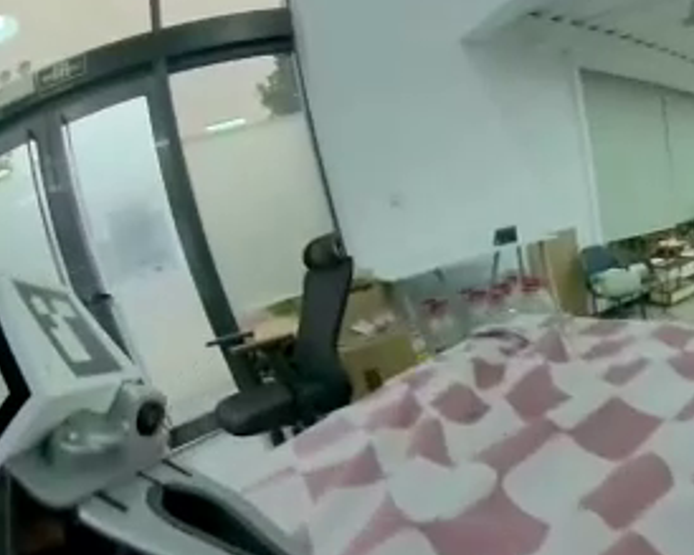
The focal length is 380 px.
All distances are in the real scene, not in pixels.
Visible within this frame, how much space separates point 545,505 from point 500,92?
134.59 inches

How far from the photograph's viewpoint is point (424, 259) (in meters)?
2.83

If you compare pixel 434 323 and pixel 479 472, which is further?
pixel 434 323

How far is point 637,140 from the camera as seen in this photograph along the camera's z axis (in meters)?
3.53

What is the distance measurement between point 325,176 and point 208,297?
112.7 centimetres

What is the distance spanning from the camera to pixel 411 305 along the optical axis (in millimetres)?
2451

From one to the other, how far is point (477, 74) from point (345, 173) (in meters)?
1.33

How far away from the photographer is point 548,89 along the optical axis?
3104mm

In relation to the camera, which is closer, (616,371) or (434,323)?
(616,371)

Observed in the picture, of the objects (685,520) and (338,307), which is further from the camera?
(338,307)

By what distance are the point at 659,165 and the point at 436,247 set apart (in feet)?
10.69

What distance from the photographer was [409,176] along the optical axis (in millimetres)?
2873

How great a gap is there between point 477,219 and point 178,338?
2340 mm

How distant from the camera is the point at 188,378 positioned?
9.355 feet

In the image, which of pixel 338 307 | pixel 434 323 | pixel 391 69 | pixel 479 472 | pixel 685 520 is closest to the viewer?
pixel 685 520

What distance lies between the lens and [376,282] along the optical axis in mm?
2497

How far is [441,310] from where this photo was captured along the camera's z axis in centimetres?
237.7

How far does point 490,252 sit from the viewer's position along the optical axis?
2.43 m

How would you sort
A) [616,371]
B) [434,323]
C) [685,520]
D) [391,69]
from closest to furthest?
1. [685,520]
2. [616,371]
3. [434,323]
4. [391,69]

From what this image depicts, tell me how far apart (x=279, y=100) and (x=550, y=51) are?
2336mm

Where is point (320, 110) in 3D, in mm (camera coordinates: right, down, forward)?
(-226, -1147, 2807)

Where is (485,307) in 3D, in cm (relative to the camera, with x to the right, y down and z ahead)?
(82.6, 16.5, 226.3)

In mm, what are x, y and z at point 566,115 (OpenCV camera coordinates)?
(1842, -1614, 3157)
